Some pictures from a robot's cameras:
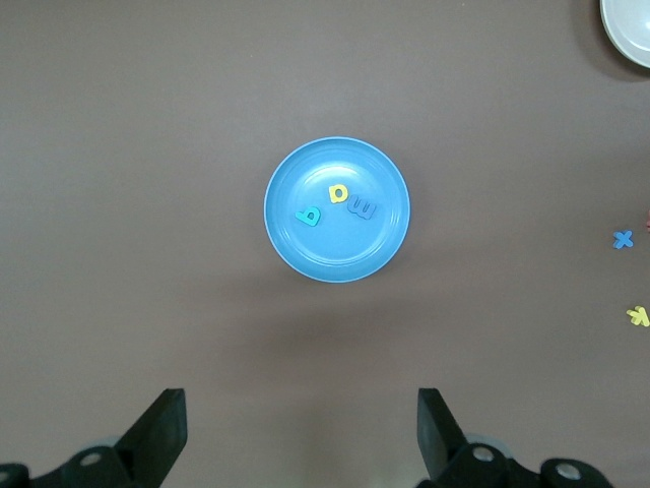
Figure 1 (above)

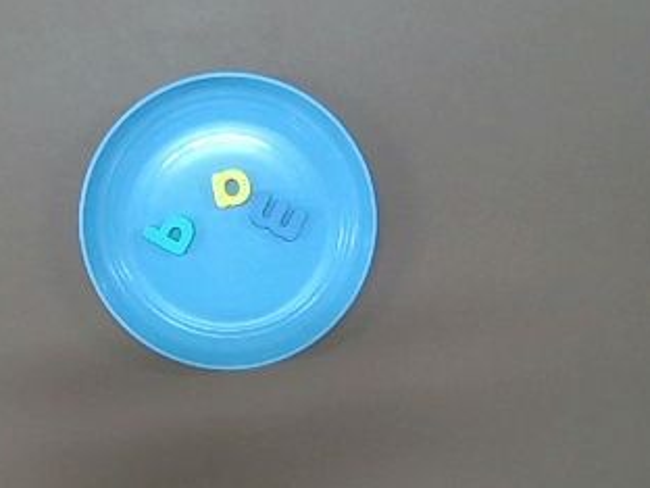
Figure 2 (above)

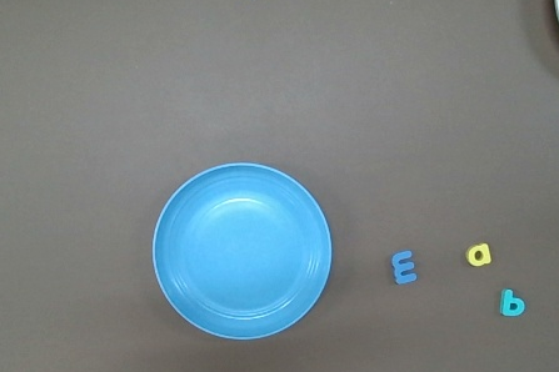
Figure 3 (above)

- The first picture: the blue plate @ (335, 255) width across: 19.8 cm
